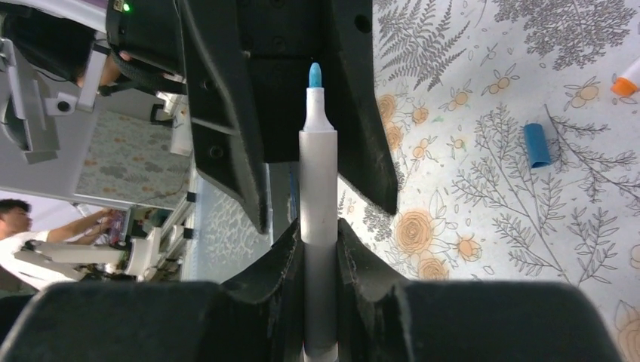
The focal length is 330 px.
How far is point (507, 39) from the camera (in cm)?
26.9
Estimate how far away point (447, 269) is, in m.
0.264
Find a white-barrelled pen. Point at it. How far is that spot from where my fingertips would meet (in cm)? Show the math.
Where the fingertips would meet: pixel (321, 224), depth ≈ 14.9 cm
White-barrelled pen: pixel (318, 135), depth ≈ 10.0 cm
Forward = object depth - fingertip depth = 10.0 - 14.9 = -4.9 cm
Right of the fingertips ≈ -0.1 cm
Down from the fingertips ≈ -3.3 cm
Total distance = √(forward² + right² + down²) = √((-4.9)² + (-0.1)² + (-3.3)²) = 5.9 cm
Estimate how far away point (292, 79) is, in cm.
15.7
